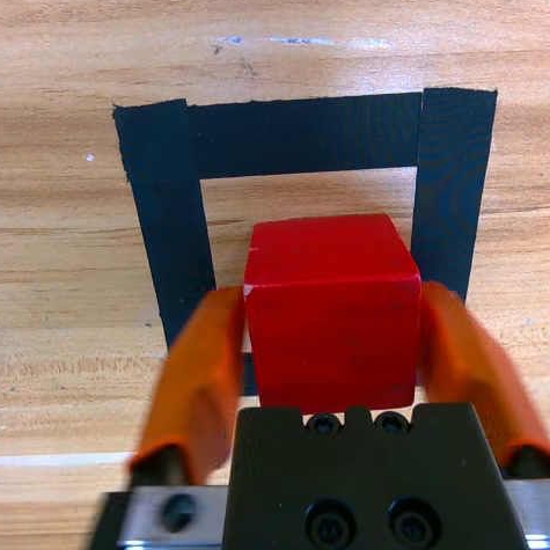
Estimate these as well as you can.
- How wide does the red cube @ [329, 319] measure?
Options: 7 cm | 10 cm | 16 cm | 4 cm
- 4 cm
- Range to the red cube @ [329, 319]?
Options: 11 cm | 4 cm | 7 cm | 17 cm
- 11 cm
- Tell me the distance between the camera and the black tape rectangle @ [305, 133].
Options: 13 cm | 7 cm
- 13 cm
